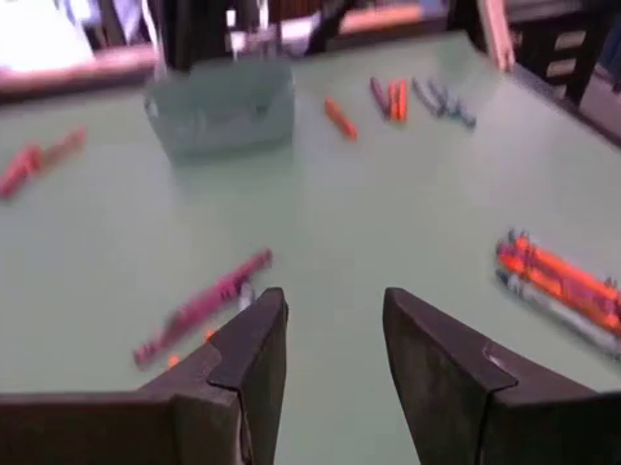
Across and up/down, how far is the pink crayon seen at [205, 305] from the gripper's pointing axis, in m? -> left by 0.075 metres, down by 0.092 metres
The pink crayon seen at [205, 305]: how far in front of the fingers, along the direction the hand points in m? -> about 0.166 metres
